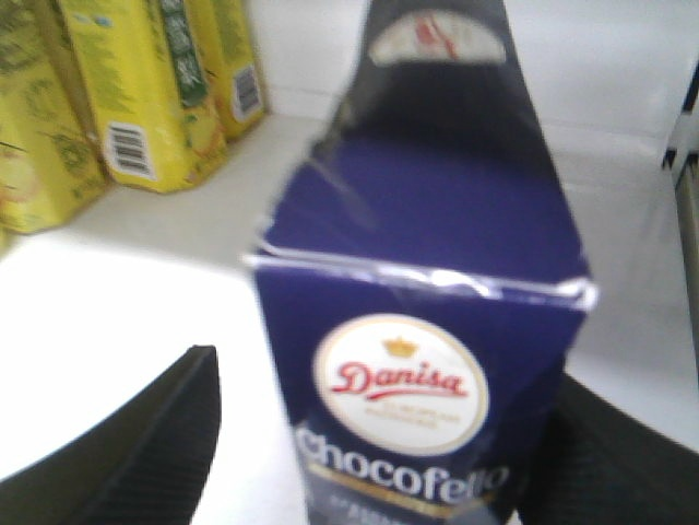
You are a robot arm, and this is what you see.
### Please tell me the depth of pixel 534,127 as seen from the camera. No need to be exact.
8 cm

### I'd like to know which is nearer the camera: pixel 27,434 or pixel 121,244.
pixel 27,434

### What's nearer the camera in this picture, pixel 419,295 or pixel 459,111?
pixel 419,295

